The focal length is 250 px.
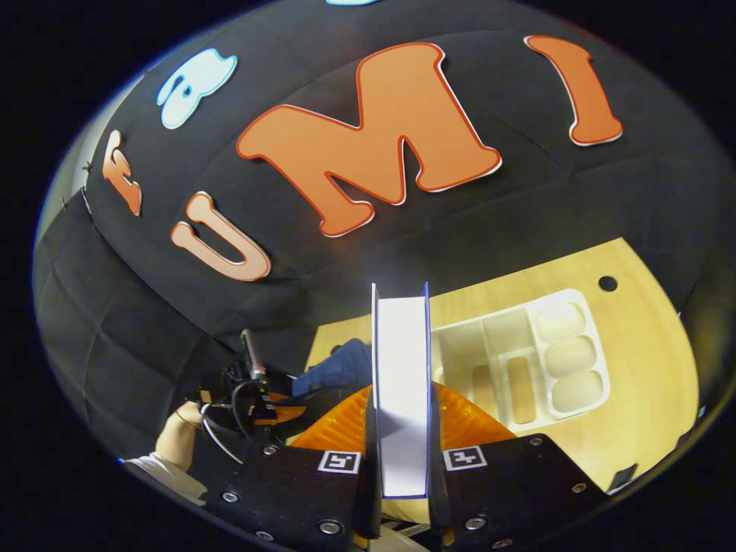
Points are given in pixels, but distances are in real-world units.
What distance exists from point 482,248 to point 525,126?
0.318 metres

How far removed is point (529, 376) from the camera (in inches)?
15.65

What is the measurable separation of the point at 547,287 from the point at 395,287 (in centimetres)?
40.8

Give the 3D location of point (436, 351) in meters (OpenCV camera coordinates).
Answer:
(0.128, 0.162, 0.433)

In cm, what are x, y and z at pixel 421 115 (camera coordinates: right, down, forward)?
(7.4, -28.1, 29.6)

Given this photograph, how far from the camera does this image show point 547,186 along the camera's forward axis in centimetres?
36.2

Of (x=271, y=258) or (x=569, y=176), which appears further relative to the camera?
(x=271, y=258)

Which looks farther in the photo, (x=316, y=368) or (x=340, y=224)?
(x=316, y=368)

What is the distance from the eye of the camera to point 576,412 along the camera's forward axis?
203 millimetres

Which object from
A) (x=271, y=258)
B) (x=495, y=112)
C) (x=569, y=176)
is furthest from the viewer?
(x=271, y=258)

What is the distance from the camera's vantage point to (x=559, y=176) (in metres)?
0.340

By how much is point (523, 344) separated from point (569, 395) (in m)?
0.193

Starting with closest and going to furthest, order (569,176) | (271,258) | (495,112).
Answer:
(495,112), (569,176), (271,258)

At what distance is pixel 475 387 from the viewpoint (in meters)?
0.456

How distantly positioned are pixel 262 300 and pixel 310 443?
0.658 metres

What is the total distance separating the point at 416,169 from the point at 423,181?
2.7 centimetres

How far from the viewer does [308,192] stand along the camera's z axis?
0.410 metres

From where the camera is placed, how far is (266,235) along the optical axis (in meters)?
0.493

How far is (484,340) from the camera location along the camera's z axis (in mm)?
430

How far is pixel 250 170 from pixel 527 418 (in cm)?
75.9

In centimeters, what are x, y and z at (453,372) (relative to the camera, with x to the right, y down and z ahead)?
(17.1, 22.3, 44.4)

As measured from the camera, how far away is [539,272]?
55.9 centimetres

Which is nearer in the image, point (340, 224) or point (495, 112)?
point (495, 112)
